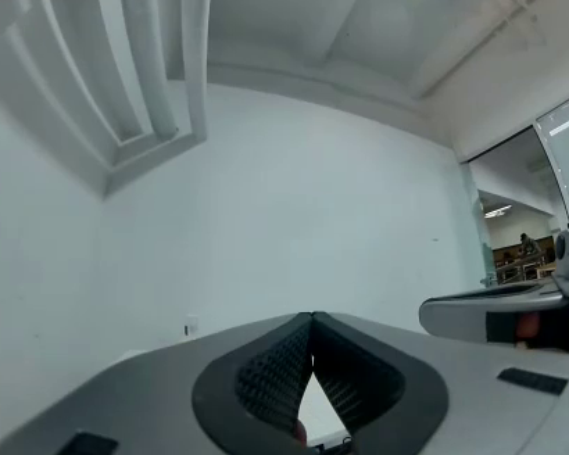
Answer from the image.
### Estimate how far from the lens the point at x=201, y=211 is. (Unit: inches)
~43.7 in

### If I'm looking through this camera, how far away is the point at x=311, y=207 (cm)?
~128.4 cm

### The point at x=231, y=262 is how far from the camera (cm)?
~109.1 cm

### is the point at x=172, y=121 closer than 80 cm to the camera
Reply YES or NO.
NO

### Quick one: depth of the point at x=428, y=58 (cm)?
~175.3 cm

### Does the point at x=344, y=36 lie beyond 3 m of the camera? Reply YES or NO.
NO

